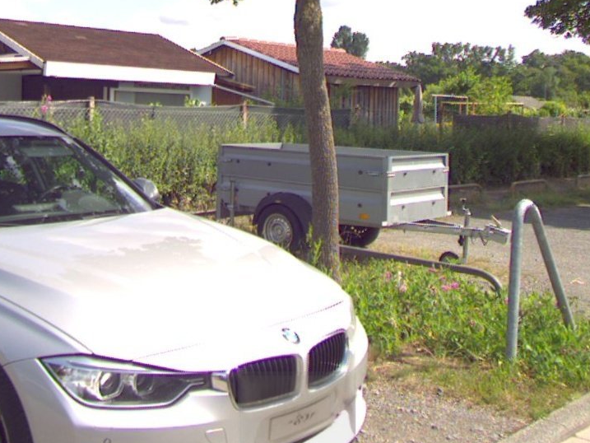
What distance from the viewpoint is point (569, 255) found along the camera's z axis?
925 centimetres

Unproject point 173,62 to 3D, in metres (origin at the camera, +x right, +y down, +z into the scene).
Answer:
(-2.25, -2.82, 14.93)

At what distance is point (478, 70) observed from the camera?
6181cm

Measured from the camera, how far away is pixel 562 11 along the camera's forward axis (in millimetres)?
19205

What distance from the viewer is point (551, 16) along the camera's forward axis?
1927cm

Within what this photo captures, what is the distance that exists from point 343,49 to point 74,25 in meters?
8.80

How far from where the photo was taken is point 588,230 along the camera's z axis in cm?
1120

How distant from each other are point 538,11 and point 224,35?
26.0 feet

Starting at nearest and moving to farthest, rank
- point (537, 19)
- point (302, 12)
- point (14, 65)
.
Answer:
point (302, 12) → point (14, 65) → point (537, 19)

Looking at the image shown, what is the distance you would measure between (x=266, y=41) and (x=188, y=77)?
16.8ft

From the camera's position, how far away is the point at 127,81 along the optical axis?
14085mm

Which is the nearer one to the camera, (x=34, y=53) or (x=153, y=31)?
(x=34, y=53)

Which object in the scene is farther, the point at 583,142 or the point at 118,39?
the point at 583,142

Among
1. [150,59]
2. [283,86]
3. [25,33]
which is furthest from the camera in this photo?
[283,86]

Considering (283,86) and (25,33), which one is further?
(283,86)

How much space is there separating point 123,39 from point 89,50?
5.41ft

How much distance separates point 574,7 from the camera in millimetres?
20519

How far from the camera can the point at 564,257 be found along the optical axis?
917 cm

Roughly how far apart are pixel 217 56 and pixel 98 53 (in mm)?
5508

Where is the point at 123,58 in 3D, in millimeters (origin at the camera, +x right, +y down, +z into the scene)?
(-3026, -2739, 14003)

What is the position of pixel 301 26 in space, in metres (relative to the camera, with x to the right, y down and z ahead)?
(0.05, -1.44, 6.33)

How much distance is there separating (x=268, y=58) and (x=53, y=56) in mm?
6130

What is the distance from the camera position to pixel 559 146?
2158 cm
